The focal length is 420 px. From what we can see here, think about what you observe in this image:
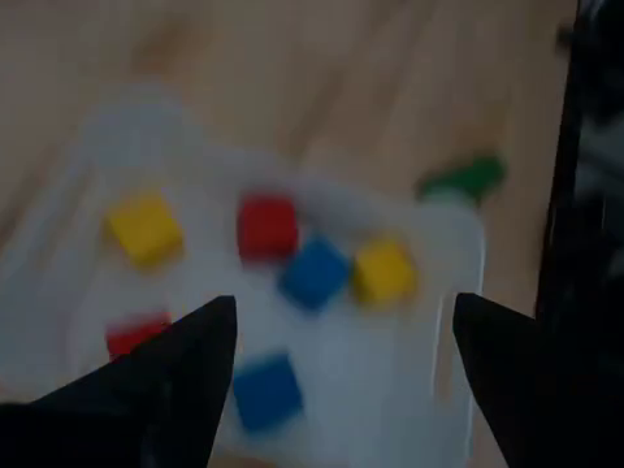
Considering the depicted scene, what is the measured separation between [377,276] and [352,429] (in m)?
0.09

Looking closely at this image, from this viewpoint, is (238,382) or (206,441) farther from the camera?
(238,382)

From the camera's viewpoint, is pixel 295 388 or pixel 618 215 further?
pixel 618 215

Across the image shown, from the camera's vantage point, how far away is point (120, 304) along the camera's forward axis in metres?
0.23

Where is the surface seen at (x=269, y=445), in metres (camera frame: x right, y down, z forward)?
(-0.023, 0.113, 0.224)

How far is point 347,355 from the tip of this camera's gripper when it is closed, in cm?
15.4

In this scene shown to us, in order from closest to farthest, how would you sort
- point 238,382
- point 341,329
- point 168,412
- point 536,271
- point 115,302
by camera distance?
point 168,412 < point 238,382 < point 115,302 < point 341,329 < point 536,271

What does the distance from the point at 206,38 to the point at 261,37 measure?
45 mm

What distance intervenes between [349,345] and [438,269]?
0.278ft

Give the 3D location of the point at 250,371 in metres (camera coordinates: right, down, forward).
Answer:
(-0.031, 0.068, 0.207)

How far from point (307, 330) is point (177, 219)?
0.347 feet

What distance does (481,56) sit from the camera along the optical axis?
397 millimetres

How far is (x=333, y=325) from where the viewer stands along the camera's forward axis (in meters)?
0.26

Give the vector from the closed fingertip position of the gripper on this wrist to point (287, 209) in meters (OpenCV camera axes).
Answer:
(-0.024, -0.034, 0.134)

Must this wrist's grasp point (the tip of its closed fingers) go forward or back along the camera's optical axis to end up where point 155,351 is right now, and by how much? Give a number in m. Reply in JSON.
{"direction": "back", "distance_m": 0.038}

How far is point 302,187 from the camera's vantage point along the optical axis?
0.25m

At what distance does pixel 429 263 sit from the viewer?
0.951 feet

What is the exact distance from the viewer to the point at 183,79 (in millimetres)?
306

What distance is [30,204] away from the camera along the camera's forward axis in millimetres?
244

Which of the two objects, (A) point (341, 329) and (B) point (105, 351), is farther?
(A) point (341, 329)

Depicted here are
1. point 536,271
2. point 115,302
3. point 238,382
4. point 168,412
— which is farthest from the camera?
point 536,271

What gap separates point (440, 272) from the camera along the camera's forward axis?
28.9 centimetres

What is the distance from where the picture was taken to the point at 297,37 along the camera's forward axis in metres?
0.35

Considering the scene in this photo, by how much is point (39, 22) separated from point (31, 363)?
0.774 ft

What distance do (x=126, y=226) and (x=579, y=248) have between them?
29.0 cm

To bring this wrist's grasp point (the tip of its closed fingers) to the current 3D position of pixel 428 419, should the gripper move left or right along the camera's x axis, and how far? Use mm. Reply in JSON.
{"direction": "right", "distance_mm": 60}

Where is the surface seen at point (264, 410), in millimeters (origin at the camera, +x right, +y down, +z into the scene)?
(-23, 84, 200)
